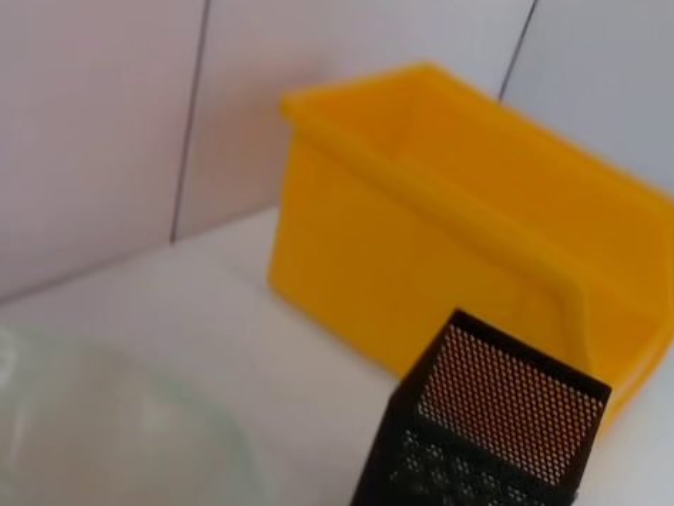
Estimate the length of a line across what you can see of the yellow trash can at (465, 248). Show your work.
Real size ~ 23.4 cm
Edge pixels: (291, 151), (660, 357)
Size in the image = sqrt((660 - 291)**2 + (357 - 151)**2) = 423 px
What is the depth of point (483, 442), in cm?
37.7
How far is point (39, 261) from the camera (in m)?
0.438
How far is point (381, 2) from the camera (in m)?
0.571
